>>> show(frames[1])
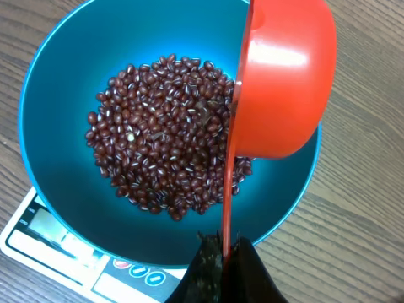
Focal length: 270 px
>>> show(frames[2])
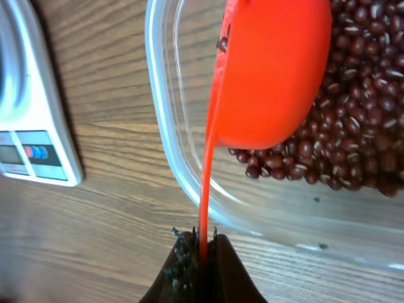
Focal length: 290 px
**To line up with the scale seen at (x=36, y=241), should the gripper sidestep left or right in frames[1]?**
left

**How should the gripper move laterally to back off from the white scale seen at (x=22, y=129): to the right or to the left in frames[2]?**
right

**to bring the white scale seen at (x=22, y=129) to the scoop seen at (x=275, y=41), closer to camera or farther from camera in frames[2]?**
closer

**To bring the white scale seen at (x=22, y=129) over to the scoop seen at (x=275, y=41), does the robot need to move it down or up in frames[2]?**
up

